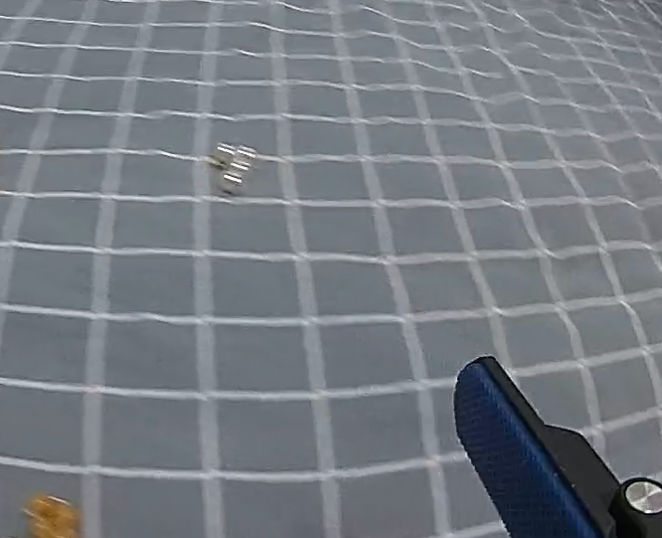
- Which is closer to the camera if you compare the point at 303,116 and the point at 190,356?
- The point at 190,356 sits closer.
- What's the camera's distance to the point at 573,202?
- It's 38.4 cm away.
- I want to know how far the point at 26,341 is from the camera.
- Looks like 25.2 cm.
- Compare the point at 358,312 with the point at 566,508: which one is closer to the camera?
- The point at 566,508.
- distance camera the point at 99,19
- Roughly 41.3 cm.
